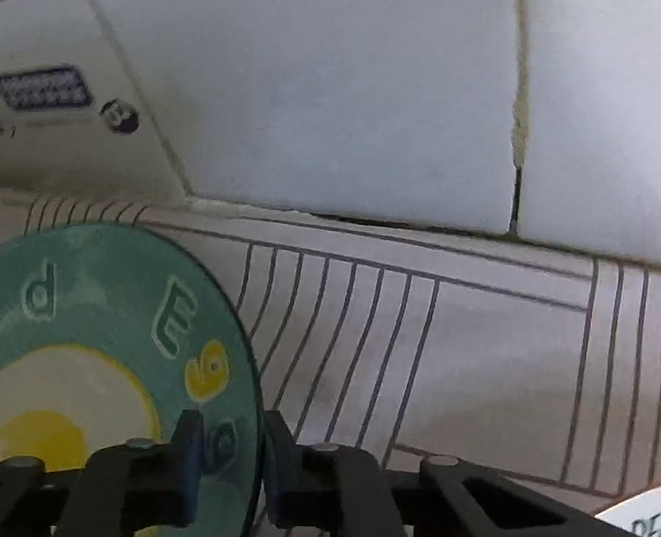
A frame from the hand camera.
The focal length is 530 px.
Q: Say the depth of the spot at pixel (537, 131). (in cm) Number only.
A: 18.2
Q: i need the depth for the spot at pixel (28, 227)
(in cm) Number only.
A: 26.0
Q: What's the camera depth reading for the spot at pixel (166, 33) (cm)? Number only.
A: 19.0
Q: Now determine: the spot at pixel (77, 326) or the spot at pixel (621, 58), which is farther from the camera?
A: spot at pixel (77, 326)
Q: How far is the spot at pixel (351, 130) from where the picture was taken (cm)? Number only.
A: 20.9
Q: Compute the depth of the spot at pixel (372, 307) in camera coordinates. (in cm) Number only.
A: 20.5
